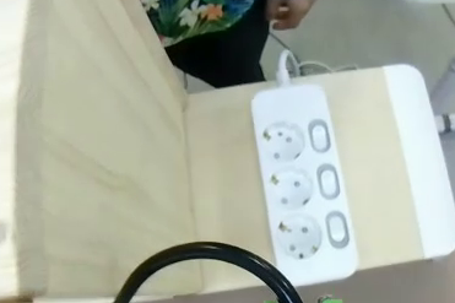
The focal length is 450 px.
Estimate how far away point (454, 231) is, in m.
0.408
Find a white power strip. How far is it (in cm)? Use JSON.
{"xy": [310, 225], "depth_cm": 37.1}
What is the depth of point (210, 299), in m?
0.450
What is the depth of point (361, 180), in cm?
41.9
